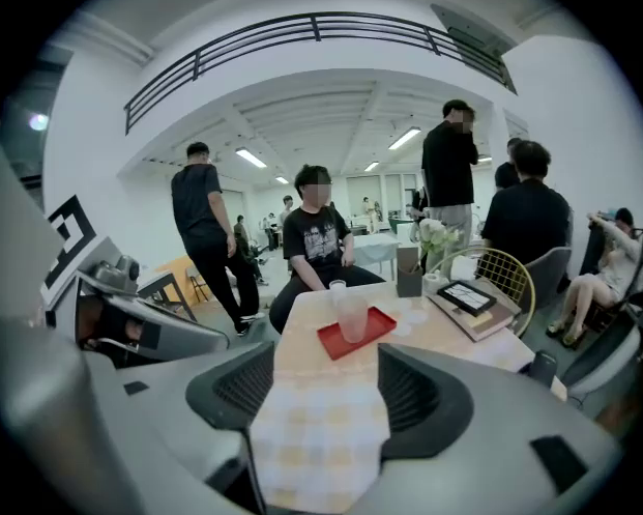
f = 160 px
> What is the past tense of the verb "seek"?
It is "sought".
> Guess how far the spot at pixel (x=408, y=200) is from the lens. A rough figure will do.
The spot at pixel (x=408, y=200) sits about 491 cm away.
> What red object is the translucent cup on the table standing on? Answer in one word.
Tray
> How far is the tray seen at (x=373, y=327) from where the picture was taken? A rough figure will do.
Somewhere near 39 cm.
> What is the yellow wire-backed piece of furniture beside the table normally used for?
It is normally used for sitting on.
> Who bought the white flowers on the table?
I can't tell from the photo who bought the flowers.
